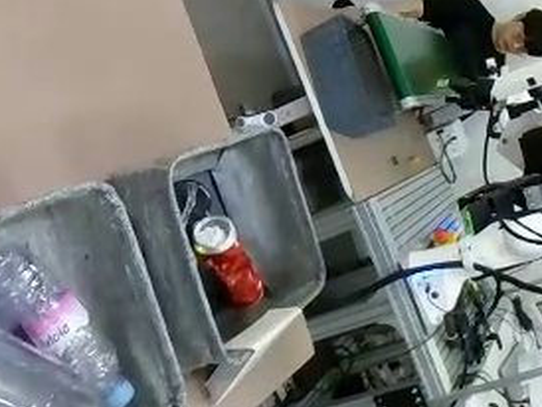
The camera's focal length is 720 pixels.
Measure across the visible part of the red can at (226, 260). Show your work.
Actual size: about 11.9 cm
Edge pixels: (204, 218), (250, 305)
Apparent size = sqrt((250 - 204)^2 + (305 - 218)^2) = 98 px
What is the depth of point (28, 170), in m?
0.650
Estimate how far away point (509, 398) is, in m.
1.922
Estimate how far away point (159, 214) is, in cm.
67.9
